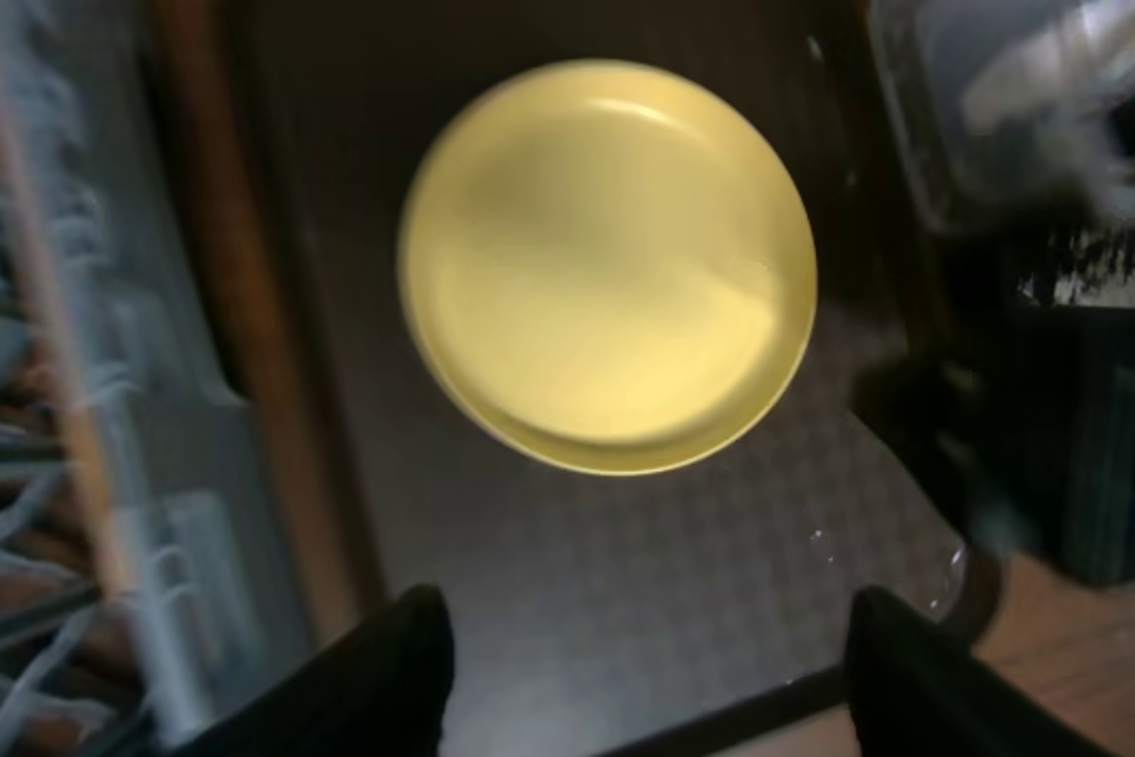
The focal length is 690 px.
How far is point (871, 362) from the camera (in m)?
0.346
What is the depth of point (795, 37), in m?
0.354
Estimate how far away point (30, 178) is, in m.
0.189
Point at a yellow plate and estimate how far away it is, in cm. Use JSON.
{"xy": [607, 265], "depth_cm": 32.0}
